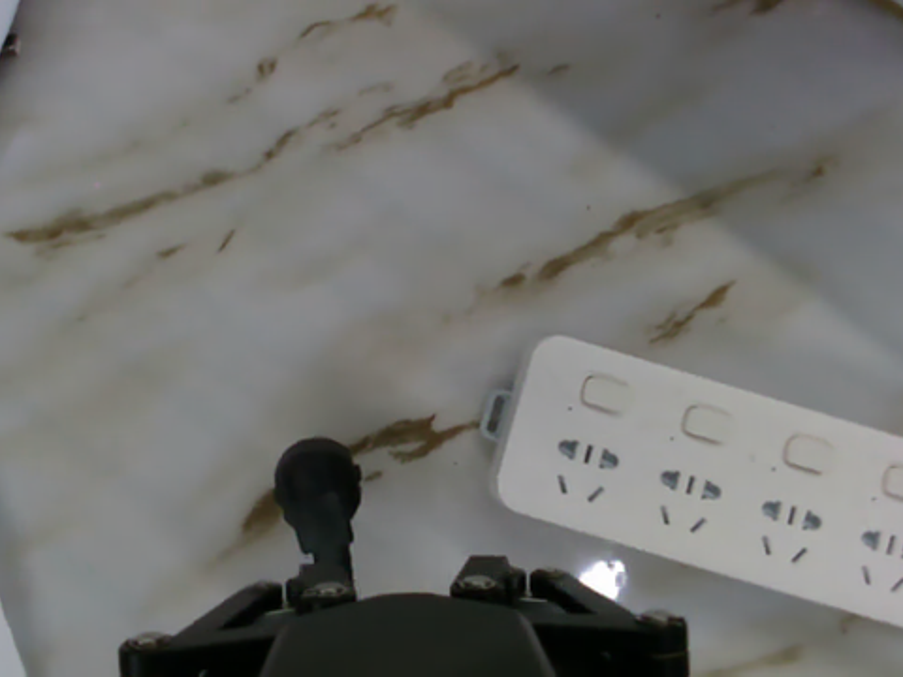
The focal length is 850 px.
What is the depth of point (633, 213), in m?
0.37
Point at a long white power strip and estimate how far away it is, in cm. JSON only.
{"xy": [828, 510], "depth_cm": 33.9}
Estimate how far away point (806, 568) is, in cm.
33.7
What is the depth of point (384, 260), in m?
0.37
